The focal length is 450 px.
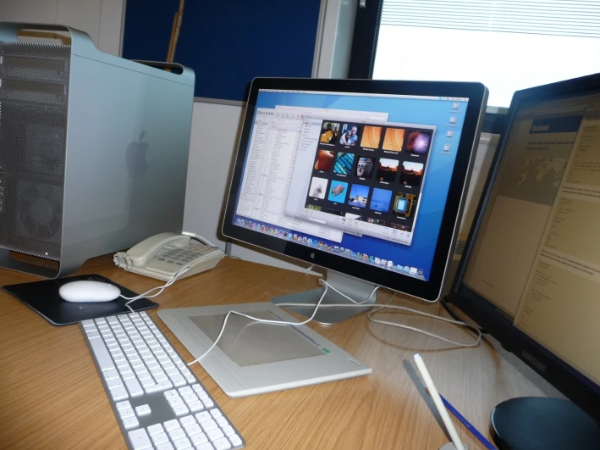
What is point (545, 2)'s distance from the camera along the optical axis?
4.15ft

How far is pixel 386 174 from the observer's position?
0.79 m

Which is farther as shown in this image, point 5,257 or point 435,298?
point 5,257

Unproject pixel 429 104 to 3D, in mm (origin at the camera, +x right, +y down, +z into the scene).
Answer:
(218, -202, 753)

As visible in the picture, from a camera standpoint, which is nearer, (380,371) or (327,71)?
(380,371)

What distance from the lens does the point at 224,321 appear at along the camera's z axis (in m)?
0.73

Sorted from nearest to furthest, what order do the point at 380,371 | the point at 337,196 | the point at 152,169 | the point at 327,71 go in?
the point at 380,371
the point at 337,196
the point at 152,169
the point at 327,71

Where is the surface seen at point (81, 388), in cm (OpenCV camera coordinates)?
(-25, 19, 52)

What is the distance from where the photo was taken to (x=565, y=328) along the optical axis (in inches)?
20.0

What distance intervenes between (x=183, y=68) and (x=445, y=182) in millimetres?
705

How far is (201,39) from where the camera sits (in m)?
1.38

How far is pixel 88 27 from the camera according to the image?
1536mm

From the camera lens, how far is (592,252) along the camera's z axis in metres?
0.49

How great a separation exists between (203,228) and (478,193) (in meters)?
0.81

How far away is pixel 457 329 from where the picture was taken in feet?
2.89

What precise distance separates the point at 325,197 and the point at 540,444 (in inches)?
20.0

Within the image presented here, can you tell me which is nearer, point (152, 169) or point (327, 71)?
point (152, 169)

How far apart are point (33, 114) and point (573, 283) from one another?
880 mm

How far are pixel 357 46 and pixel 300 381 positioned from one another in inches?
44.5

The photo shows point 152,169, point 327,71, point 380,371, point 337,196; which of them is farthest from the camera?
point 327,71

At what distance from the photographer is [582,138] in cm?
55

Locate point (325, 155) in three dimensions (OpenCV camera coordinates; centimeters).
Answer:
(5, -13, 85)

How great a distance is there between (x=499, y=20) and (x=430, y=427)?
1219 millimetres
